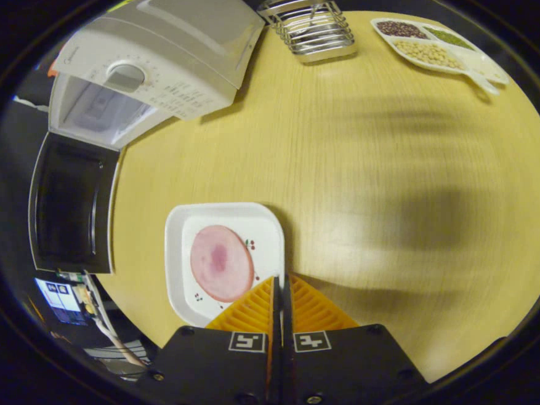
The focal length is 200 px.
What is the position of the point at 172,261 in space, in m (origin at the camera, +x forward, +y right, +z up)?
(0.194, -0.109, -0.075)

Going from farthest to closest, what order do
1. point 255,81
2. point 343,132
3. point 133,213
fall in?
point 133,213 → point 255,81 → point 343,132

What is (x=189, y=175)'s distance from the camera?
8.76 inches

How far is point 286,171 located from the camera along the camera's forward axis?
159 mm

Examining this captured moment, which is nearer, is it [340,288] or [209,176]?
[340,288]

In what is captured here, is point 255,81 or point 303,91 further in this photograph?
point 255,81

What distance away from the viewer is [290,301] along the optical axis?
10.2 cm

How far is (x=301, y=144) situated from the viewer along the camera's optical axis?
156 mm

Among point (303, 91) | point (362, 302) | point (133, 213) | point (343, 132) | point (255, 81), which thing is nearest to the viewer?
point (362, 302)

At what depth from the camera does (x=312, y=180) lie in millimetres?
147

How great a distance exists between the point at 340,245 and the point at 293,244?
0.036 metres

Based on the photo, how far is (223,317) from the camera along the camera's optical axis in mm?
86

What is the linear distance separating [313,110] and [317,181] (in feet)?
0.244

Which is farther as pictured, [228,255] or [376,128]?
[228,255]

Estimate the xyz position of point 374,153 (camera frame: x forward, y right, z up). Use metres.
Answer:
(0.126, 0.075, 0.040)

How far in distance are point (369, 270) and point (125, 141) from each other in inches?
19.15

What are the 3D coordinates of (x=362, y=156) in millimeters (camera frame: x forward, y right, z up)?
(130, 67, 38)

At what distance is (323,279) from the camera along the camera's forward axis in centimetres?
13.2

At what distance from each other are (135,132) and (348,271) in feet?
1.344

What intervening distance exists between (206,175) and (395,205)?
183 mm

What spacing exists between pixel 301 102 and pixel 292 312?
188 millimetres

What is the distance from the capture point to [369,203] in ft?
0.407

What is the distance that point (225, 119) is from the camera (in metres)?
0.208
